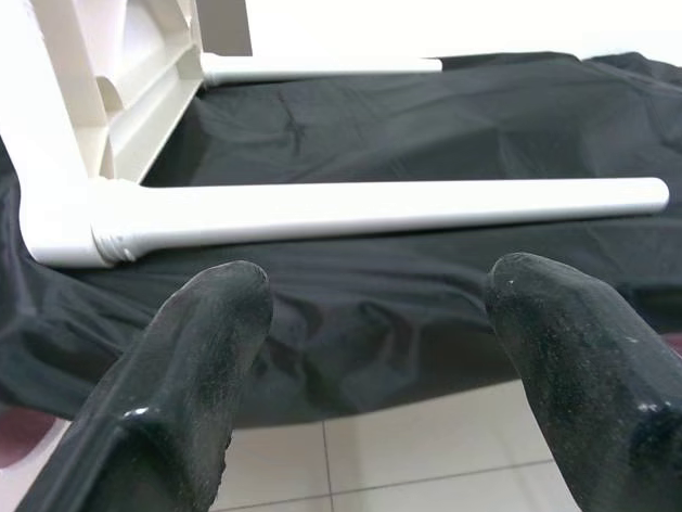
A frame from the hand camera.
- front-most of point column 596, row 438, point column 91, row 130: point column 596, row 438
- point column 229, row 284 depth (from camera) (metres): 0.084
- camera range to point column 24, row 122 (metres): 0.234
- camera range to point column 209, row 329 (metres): 0.070
